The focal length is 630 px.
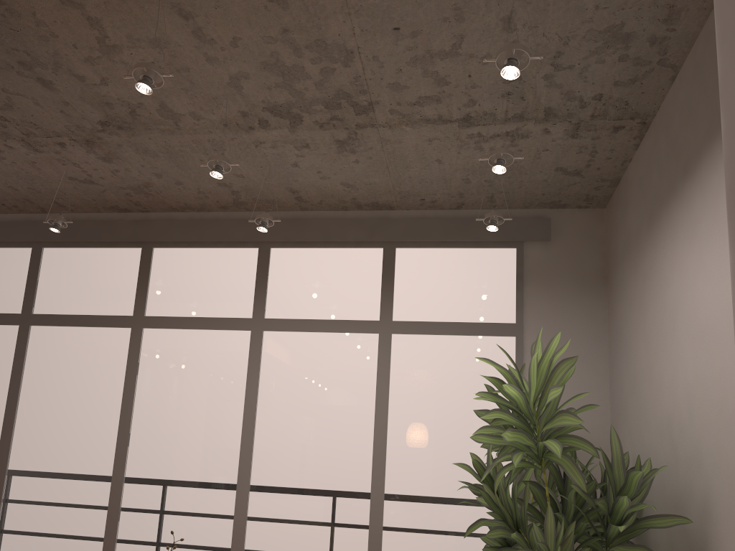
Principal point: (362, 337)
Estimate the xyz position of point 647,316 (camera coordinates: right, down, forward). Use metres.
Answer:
(1.62, -0.12, 3.59)

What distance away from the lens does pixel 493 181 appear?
4446 millimetres

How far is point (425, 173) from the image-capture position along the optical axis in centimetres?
439

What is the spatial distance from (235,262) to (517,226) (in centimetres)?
224

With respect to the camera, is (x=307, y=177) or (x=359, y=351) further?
(x=359, y=351)

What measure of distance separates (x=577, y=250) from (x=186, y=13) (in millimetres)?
3145

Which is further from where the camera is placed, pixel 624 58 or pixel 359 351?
pixel 359 351

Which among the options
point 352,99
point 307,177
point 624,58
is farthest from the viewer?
point 307,177

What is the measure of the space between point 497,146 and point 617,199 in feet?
3.45

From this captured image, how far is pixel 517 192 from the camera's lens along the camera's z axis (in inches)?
181

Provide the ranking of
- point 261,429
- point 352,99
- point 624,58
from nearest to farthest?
1. point 624,58
2. point 352,99
3. point 261,429

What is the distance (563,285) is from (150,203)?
334cm

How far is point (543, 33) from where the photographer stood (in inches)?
115

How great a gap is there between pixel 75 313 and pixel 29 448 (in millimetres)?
1147

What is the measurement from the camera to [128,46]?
318 cm

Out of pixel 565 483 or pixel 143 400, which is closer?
pixel 565 483

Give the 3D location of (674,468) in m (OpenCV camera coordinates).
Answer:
(1.51, 0.64, 3.08)

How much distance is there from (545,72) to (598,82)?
0.30 m

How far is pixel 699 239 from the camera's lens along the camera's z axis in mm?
2813

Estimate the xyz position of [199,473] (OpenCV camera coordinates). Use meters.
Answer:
(-1.25, 1.04, 4.84)

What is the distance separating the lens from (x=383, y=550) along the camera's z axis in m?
4.52

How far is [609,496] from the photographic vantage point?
2.84m

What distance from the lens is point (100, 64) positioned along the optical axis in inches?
132
